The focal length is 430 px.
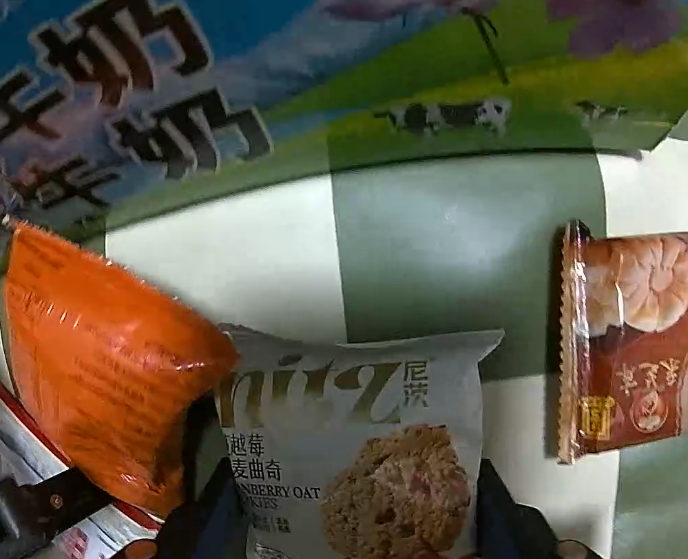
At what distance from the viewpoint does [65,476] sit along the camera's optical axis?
0.355ft

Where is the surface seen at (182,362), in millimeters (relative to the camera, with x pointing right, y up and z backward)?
(-38, -18, -94)

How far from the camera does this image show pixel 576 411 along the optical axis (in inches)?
3.69

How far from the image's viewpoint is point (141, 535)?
122 millimetres

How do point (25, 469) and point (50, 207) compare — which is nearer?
point (50, 207)

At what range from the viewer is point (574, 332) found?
96 millimetres

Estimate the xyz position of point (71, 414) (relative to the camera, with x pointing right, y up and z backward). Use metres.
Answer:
(-0.076, -0.034, -0.096)

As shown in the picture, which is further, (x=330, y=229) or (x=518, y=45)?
(x=330, y=229)

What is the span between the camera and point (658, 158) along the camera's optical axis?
0.329ft

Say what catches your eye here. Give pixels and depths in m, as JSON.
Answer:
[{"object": "cookie packet", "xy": [358, 468], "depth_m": 0.089}]

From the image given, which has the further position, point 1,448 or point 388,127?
point 1,448

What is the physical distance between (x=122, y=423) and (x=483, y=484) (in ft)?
0.300

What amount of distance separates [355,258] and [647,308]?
80 mm

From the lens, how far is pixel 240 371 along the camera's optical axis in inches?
4.02

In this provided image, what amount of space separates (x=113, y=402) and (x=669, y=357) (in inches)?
5.74

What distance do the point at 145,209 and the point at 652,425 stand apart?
0.157 meters

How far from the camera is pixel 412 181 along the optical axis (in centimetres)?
11.3

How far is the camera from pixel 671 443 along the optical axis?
8.9cm
